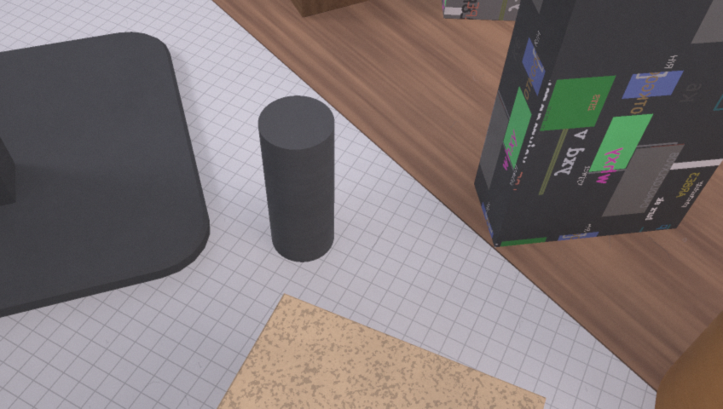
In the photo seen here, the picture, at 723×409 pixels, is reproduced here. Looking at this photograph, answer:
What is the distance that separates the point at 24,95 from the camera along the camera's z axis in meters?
0.352

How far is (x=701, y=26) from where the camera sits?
0.223 meters

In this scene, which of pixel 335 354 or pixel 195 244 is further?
pixel 195 244

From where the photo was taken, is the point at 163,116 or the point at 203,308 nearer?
the point at 203,308

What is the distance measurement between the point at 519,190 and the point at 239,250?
12.8cm

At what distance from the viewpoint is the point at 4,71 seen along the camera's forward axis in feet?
1.192

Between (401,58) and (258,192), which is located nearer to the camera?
(258,192)

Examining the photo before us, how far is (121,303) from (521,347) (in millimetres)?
171

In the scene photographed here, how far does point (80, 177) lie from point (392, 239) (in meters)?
0.150

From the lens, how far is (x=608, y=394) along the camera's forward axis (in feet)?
0.889

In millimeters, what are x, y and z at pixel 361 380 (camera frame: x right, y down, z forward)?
(0, 57, 219)

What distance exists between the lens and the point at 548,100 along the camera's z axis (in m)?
0.240

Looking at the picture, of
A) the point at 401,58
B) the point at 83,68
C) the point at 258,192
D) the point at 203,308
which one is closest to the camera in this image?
the point at 203,308

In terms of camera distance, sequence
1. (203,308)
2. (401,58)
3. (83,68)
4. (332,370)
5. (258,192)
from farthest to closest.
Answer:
(401,58) → (83,68) → (258,192) → (203,308) → (332,370)

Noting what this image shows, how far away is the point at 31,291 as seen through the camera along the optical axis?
0.280 meters

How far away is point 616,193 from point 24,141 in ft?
0.922

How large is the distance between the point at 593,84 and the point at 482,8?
0.192 metres

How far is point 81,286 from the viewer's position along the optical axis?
0.283 m

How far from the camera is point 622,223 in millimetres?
312

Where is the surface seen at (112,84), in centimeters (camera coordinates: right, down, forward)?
(-13.3, -6.4, 36.0)

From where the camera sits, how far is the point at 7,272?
285 millimetres

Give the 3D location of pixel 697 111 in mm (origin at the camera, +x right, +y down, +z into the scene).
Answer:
(128, -36, 257)

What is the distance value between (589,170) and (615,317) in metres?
0.067
